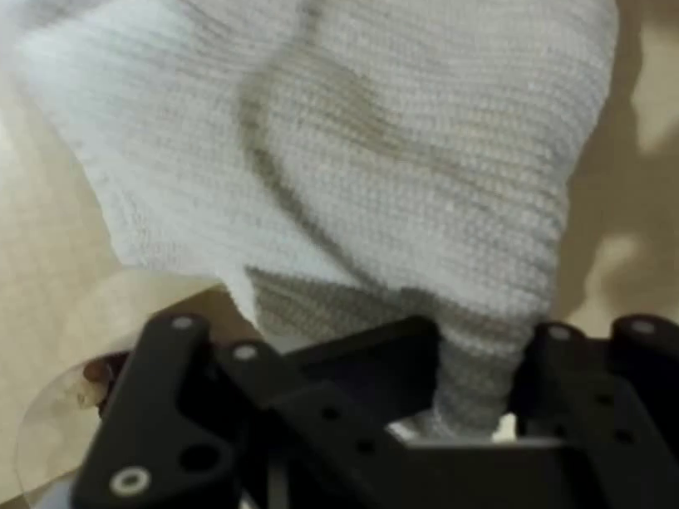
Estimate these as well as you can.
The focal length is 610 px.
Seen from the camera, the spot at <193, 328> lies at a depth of 5 inches.
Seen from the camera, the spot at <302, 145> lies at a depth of 6 inches.
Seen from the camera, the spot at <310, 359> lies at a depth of 5 inches.
